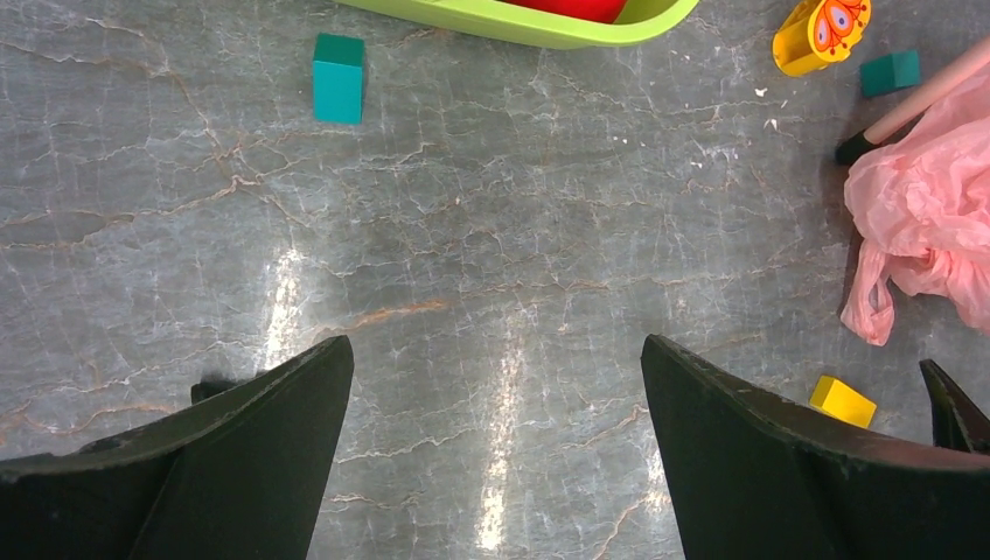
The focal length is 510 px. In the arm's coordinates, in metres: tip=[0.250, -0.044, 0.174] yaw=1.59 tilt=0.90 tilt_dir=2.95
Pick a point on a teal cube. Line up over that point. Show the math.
Teal cube: at (339, 55)
Where the gripper would land: (430, 309)
Offset right in the picture ~ -0.052 m
Offset up in the picture ~ 0.140 m
Picture right, in the arm's axes = (cos(yaw), sin(yaw)) = (cos(1.59), sin(1.59)) = (-0.019, 1.000)
Picture up, in the arm's axes = (-sin(yaw), cos(yaw)) = (-1.000, -0.019)
Move = offset right * picture right + offset up * picture up = -0.052 * (-0.019, 1.000) + 0.140 * (-1.000, -0.019) = (-0.139, -0.055) m
Goal = tip + move = (0.250, -0.044) + (-0.139, -0.055) = (0.111, -0.099) m
Length of the move = sqrt((-0.139)**2 + (-0.055)**2) = 0.149 m
Lined up to begin with (within 0.02 m)? 0.149 >= 0.02, so no
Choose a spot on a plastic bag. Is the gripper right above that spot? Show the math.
Plastic bag: at (919, 180)
Where the gripper would land: (430, 309)
Offset right in the picture ~ 0.292 m
Offset up in the picture ~ 0.079 m
Picture right, in the arm's axes = (cos(yaw), sin(yaw)) = (cos(1.59), sin(1.59)) = (-0.019, 1.000)
Picture up, in the arm's axes = (-sin(yaw), cos(yaw)) = (-1.000, -0.019)
Move = offset right * picture right + offset up * picture up = 0.292 * (-0.019, 1.000) + 0.079 * (-1.000, -0.019) = (-0.085, 0.290) m
Goal = tip + move = (0.250, -0.044) + (-0.085, 0.290) = (0.165, 0.246) m
Length of the move = sqrt((-0.085)**2 + 0.290**2) = 0.302 m
Lined up (within 0.02 m)? 0.302 >= 0.02, so no
